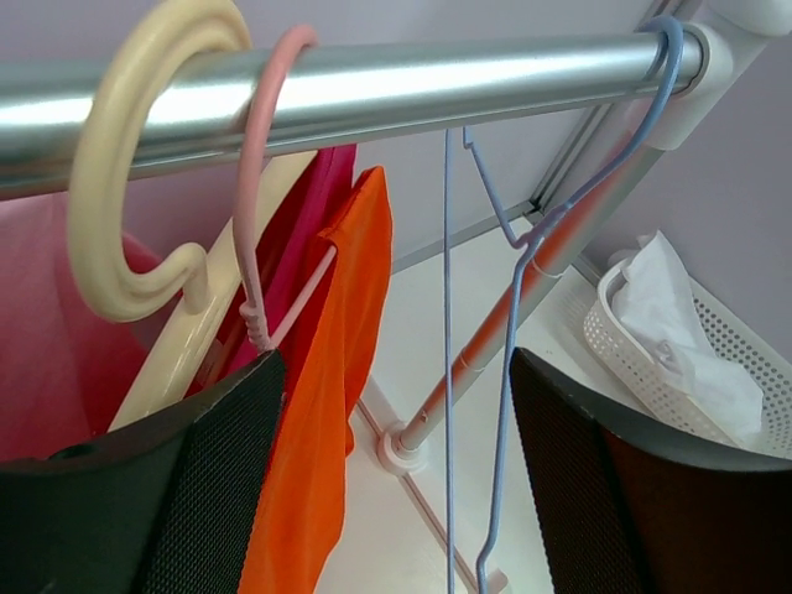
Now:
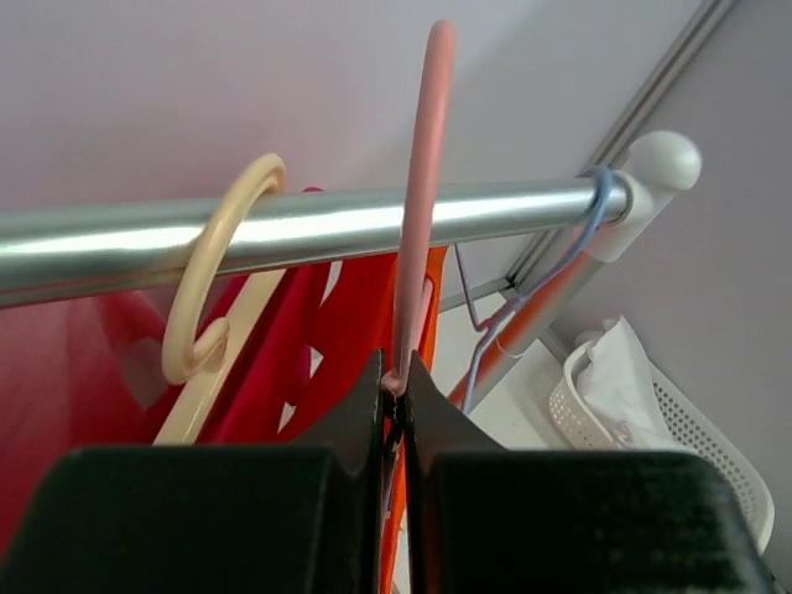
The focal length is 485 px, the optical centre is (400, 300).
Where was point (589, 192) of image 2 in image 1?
[653, 50]
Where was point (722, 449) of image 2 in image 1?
[769, 362]
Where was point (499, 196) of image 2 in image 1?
[540, 53]
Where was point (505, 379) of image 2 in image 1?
[536, 306]
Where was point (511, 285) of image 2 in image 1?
[536, 208]
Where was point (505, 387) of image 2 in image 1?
[537, 316]
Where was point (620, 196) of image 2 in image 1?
[693, 53]
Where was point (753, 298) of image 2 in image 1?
out of view
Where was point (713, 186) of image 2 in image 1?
[765, 71]
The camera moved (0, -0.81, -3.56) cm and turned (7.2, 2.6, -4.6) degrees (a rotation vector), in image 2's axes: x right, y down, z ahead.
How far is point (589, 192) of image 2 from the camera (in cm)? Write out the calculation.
Same point in image 1: (653, 50)
Lens distortion: small
Without the rotation = (653, 50) rotated by (-7.2, -2.6, 4.6) degrees = (629, 146)
Disparity in y = 146 - 192 = -46 px
Pixels from centre = 146 - 300 = -154 px
Depth = (focal length × move down - pixels from centre × move ahead) / disparity = (485 × (-0.81) - (-154) × (-3.56)) / (-46) = (-392.85 - 548.24) / (-46) = -941.09 / (-46) = 20.5 cm
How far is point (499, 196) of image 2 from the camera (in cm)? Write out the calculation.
Same point in image 1: (540, 53)
Lens distortion: small
Without the rotation = (540, 53) rotated by (-7.2, -2.6, 4.6) degrees = (526, 138)
Disparity in y = 138 - 196 = -58 px
Pixels from centre = 138 - 300 = -162 px
Depth = (focal length × move down - pixels from centre × move ahead) / disparity = (485 × (-0.81) - (-162) × (-3.56)) / (-58) = (-392.85 - 576.72) / (-58) = -969.57 / (-58) = 16.7 cm
